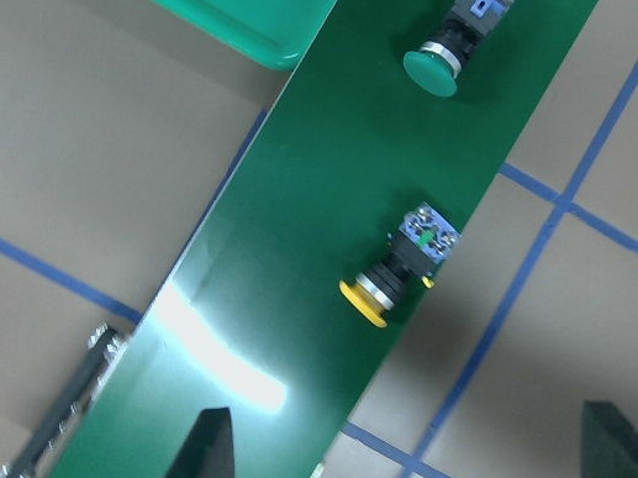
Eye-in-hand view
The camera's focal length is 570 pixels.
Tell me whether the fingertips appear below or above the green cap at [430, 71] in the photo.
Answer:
Below
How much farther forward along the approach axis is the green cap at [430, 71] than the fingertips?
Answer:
Around 8.0 inches
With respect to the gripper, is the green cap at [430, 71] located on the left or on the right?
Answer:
Right
